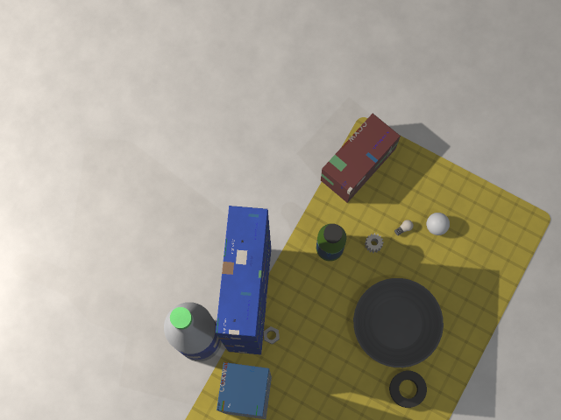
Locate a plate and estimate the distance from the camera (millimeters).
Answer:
(398, 323), 1632 millimeters

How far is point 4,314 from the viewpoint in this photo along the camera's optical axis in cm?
164.6

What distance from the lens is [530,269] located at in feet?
5.439

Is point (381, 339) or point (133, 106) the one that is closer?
point (381, 339)

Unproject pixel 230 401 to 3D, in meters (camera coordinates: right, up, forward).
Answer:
(-0.073, -0.281, 1.398)

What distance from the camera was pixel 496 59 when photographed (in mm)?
1749

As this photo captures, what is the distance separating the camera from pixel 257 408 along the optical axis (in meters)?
1.395

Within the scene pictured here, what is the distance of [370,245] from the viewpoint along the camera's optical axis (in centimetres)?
164.5

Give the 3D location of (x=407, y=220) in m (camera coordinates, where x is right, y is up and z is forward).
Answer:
(0.220, -0.019, 1.661)

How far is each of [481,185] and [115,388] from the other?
729mm

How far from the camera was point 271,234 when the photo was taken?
5.497 ft

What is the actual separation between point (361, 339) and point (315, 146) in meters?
0.356

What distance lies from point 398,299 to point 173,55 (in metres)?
0.605

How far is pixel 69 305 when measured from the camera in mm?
1649

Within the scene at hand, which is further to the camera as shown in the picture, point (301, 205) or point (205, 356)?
point (301, 205)

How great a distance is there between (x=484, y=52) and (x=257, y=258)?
0.671 meters

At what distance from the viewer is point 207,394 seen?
1.610m
